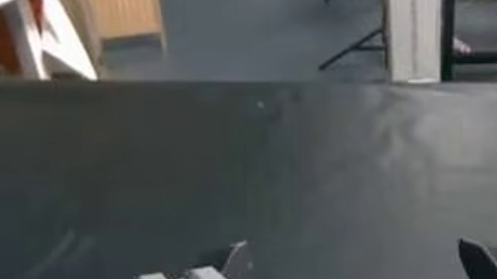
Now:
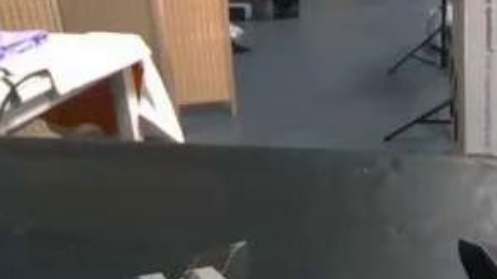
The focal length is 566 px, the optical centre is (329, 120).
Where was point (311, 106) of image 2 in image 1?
[244, 36]
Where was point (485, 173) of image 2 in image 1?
[391, 102]
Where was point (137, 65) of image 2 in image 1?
out of view
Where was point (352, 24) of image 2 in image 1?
out of view
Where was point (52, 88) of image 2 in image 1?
out of view
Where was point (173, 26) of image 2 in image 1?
out of view
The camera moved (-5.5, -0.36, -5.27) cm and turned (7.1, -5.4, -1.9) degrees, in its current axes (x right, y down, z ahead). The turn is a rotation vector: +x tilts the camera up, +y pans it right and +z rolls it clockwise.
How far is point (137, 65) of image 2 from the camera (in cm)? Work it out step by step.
In image 1: out of view, so can't triangulate
Estimated depth ≈ 135.0 cm
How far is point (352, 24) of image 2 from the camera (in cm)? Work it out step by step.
In image 1: out of view, so can't triangulate
Estimated depth ≈ 468.4 cm
